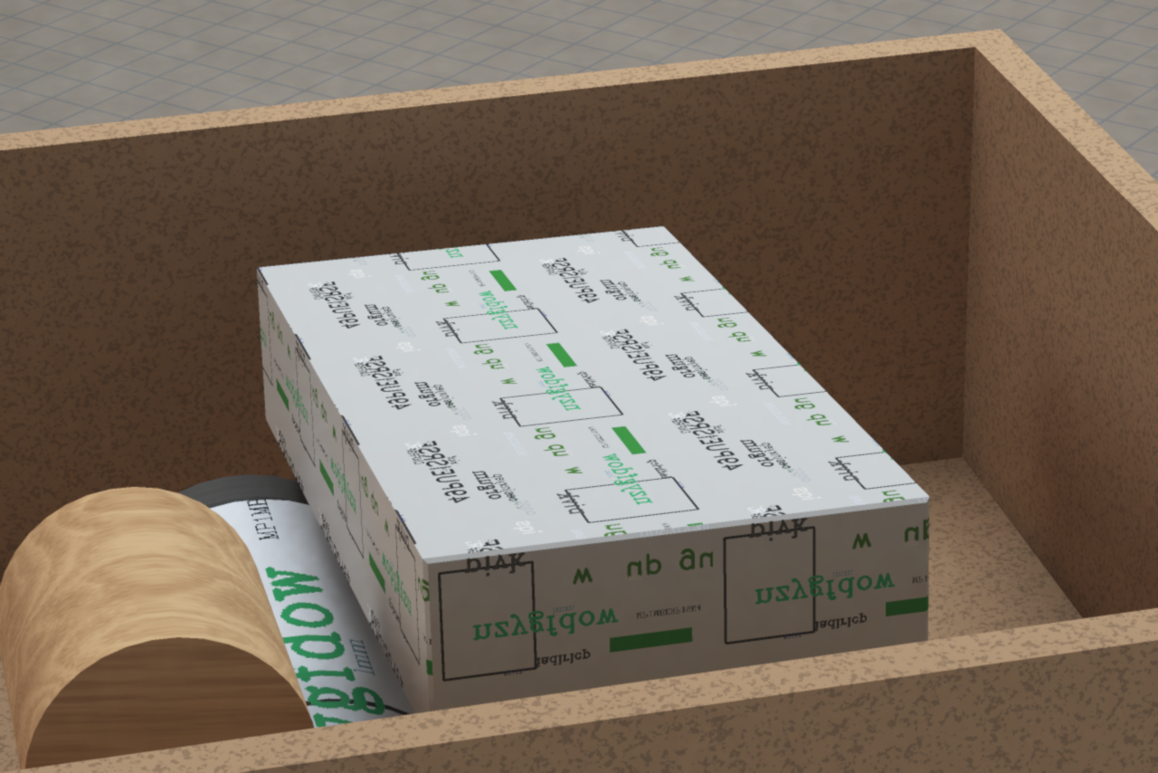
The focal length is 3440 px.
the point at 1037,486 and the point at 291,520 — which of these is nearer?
the point at 291,520

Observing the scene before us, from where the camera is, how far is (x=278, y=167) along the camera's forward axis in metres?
0.841

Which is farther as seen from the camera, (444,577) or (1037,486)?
(1037,486)

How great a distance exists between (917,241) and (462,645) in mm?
288

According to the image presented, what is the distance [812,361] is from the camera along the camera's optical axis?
0.899 meters

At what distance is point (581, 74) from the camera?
2.820 ft

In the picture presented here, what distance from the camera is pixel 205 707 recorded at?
609 millimetres

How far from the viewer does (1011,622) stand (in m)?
0.843

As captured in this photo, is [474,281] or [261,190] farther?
[261,190]

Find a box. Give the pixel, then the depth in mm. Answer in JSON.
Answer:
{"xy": [580, 469], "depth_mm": 674}

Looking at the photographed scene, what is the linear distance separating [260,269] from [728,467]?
6.73 inches

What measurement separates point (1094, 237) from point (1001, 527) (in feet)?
0.360

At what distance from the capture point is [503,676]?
0.644 meters

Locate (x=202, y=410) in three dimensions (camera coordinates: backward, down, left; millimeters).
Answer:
(-864, 6, 95)

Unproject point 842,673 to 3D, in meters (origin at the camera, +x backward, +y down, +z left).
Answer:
(-0.596, 0.050, -0.046)

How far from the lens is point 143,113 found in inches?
129.92

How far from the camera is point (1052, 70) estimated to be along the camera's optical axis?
3.353 metres

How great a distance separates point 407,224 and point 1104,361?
0.176 m
